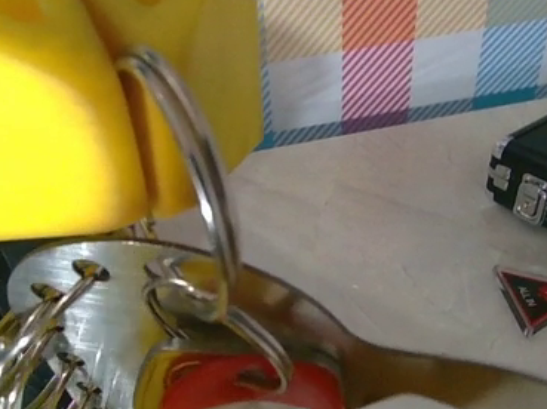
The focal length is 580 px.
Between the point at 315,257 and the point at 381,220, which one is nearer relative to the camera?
the point at 315,257

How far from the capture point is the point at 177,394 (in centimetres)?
7.3

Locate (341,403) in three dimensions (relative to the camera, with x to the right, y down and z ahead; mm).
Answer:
(9, 26, 76)

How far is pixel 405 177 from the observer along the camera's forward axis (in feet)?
1.939

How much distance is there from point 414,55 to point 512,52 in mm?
131

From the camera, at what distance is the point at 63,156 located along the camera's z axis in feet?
0.159

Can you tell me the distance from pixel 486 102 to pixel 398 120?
12.2 centimetres

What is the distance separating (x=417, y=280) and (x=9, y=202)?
0.439m

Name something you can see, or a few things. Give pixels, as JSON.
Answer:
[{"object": "keyring", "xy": [209, 178]}]

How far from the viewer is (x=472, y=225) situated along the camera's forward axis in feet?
1.703

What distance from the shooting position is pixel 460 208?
0.541 m

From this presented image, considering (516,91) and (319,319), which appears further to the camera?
(516,91)

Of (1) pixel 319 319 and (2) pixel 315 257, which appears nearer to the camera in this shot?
(1) pixel 319 319

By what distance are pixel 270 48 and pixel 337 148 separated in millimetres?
134

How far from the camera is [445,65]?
72.2 cm

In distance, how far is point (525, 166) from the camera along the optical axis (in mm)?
490

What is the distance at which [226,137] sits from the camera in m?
0.063

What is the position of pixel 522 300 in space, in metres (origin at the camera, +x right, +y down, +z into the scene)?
(0.182, 0.071, 0.432)
